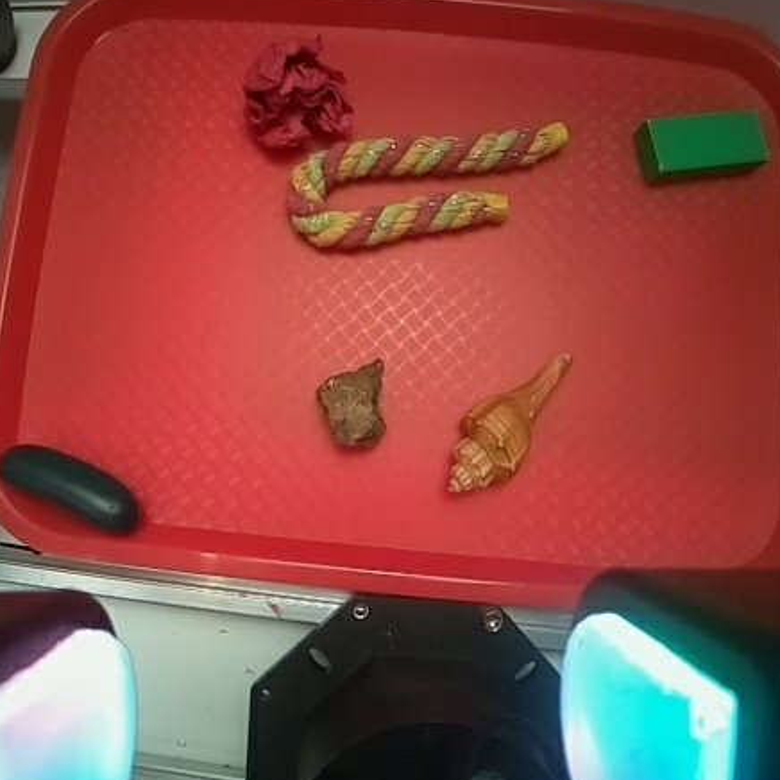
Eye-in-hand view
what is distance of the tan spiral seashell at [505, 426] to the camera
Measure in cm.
25.9 centimetres
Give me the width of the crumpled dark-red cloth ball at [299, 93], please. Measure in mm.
51 millimetres
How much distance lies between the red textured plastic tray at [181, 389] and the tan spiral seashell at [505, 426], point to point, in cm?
15.2 centimetres
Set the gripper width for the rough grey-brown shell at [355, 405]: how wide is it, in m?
0.028 metres
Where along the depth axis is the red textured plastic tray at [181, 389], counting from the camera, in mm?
284 millimetres
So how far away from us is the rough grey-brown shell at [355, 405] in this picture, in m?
0.266 metres
